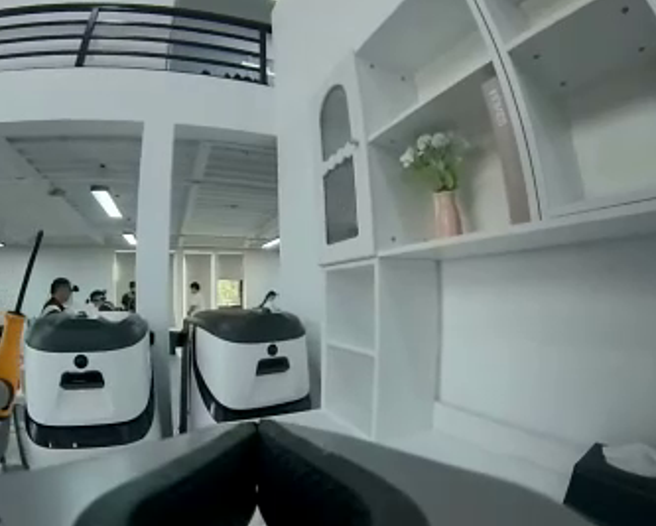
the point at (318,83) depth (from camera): 1.53 metres
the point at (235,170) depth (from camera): 2.91 metres
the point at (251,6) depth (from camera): 2.63 metres
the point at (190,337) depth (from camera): 1.31 metres
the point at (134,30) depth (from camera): 1.81 metres
